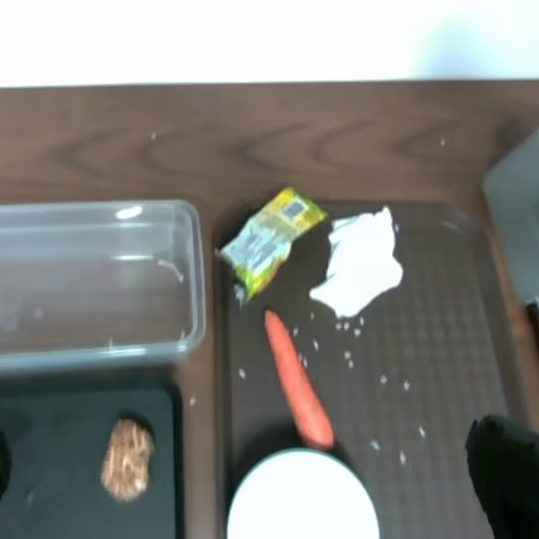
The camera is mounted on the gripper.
Q: From the wrist camera's view, toward which side should the black tray seen at 54,413 be moved to get in line with the gripper?
[a] left [b] right
A: b
Q: When the black tray seen at 54,413 is moved to the small orange carrot seen at 312,418, does it go right or left in the photo?
[a] right [b] left
A: a
Q: After the gripper moves 62 cm in its pointing direction, are the fingertips beyond the point level with the black tray seen at 54,413?
[a] No [b] Yes
A: b
Q: Along the gripper's pointing axis, does a displacement of 50 cm bring the fingertips beyond the plane level with the small orange carrot seen at 312,418?
[a] Yes [b] No
A: a
